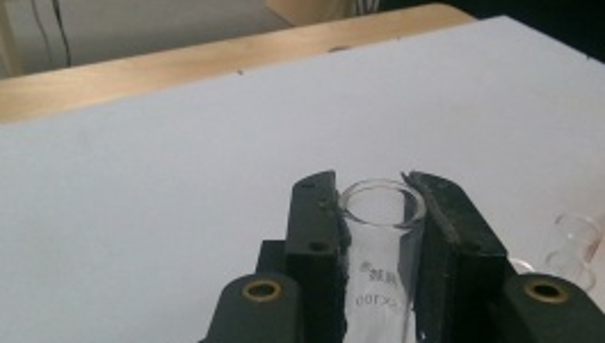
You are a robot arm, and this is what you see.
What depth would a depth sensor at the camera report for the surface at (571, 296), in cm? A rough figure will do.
7 cm.
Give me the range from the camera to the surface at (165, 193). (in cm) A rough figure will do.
32 cm.
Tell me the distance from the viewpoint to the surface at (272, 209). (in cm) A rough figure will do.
32 cm.
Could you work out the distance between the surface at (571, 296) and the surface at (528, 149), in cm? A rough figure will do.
37 cm.
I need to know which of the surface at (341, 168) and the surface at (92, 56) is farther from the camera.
The surface at (92, 56).
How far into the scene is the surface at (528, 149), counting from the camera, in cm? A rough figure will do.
40 cm.
